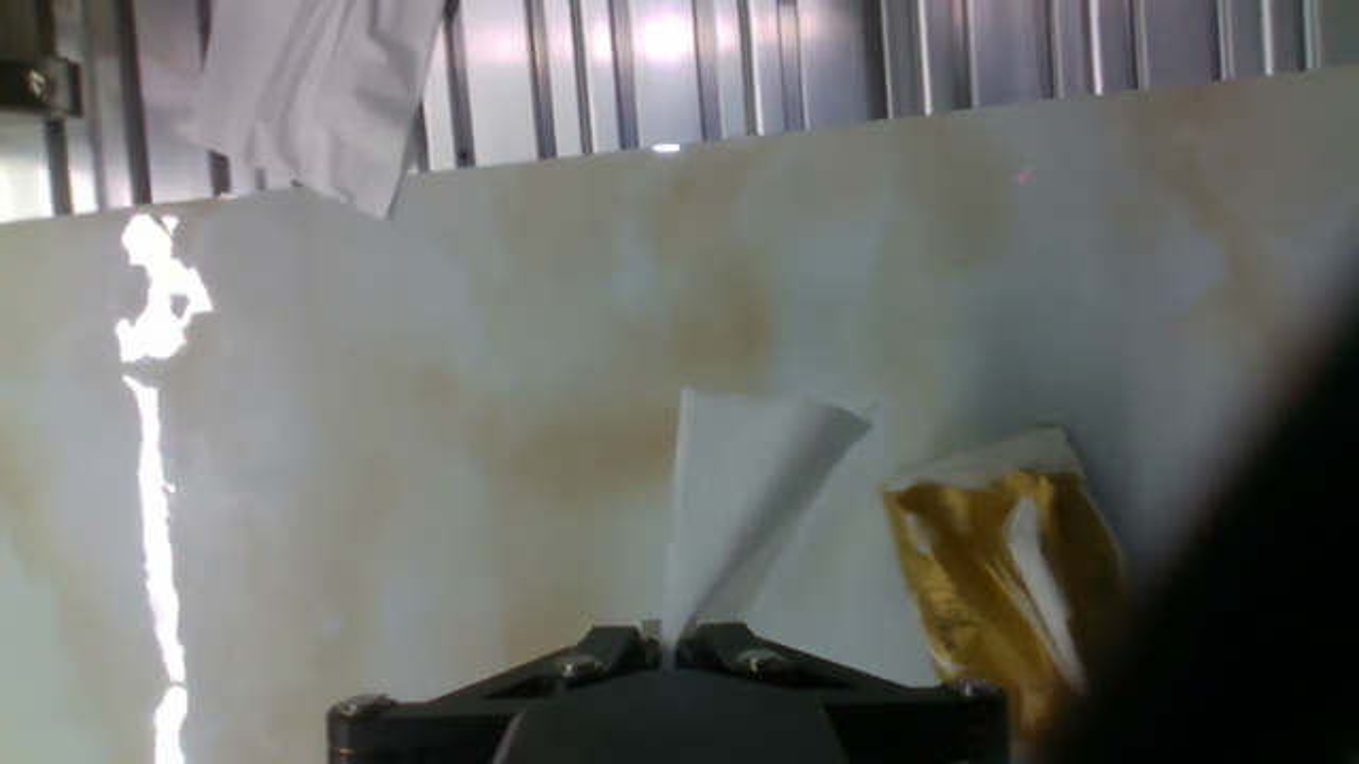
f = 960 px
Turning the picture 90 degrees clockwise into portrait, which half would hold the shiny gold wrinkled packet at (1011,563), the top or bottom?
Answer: Bottom
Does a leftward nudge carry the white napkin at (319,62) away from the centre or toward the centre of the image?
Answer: Away from the centre
